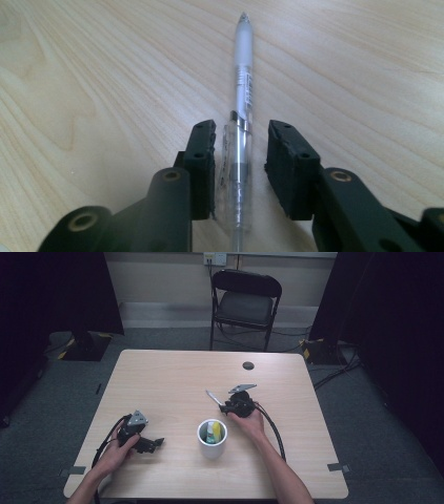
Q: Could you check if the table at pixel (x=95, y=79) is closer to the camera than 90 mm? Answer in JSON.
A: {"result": false}
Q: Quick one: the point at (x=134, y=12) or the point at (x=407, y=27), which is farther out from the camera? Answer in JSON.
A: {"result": "point at (x=134, y=12)"}
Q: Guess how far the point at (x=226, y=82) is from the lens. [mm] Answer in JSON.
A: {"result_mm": 140}
